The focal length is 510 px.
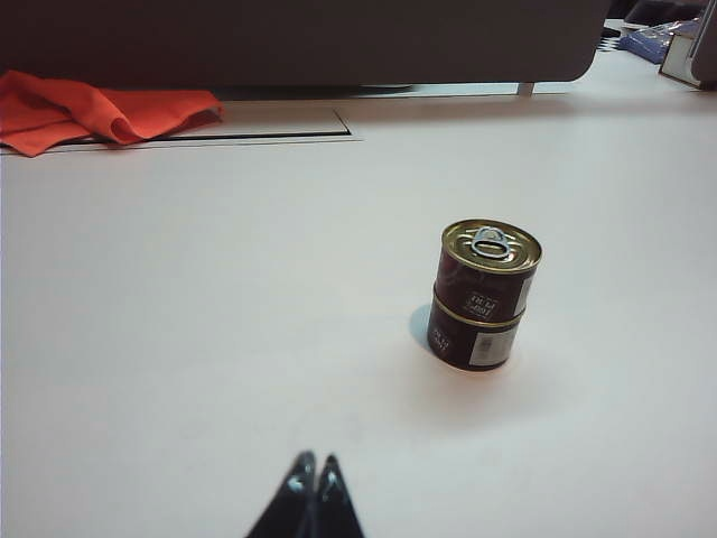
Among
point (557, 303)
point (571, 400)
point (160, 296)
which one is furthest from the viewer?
point (557, 303)

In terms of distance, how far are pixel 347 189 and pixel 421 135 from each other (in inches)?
7.13

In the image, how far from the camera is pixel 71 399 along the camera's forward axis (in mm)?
262

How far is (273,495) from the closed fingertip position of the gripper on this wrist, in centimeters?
14.9

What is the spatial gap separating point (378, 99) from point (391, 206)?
1.045 ft

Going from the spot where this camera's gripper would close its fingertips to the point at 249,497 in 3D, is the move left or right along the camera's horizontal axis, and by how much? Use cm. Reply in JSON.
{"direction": "left", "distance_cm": 4.3}

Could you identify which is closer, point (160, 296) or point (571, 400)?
point (571, 400)

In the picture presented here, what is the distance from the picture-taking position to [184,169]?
491mm

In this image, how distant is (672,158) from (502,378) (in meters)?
0.465

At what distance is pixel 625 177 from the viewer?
0.549 meters

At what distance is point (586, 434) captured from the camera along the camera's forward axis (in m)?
0.266

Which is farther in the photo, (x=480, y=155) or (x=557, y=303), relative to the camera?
(x=480, y=155)

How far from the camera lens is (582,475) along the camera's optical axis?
246 mm

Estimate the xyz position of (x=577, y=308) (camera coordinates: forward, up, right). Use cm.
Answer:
(35.4, -2.7, 14.5)

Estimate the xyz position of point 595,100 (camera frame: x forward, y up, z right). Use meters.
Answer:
(0.789, 0.263, 0.351)

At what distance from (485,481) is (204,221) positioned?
293 millimetres

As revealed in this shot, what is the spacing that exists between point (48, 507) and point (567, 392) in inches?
10.27

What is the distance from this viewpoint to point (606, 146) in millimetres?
625

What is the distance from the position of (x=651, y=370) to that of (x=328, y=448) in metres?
0.201

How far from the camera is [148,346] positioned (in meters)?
0.296

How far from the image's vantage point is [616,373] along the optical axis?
30.5 centimetres

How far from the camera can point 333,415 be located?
26.5 cm

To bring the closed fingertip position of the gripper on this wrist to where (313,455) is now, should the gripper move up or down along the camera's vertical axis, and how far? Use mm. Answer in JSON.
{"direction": "down", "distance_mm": 51}

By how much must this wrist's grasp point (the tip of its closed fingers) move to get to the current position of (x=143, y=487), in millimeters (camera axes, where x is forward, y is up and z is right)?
(132, -58, -90)

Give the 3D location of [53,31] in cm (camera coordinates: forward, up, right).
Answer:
(55.7, 26.1, -34.5)

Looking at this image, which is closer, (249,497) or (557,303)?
(249,497)

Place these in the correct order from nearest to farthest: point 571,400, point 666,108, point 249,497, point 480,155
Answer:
point 249,497
point 571,400
point 480,155
point 666,108
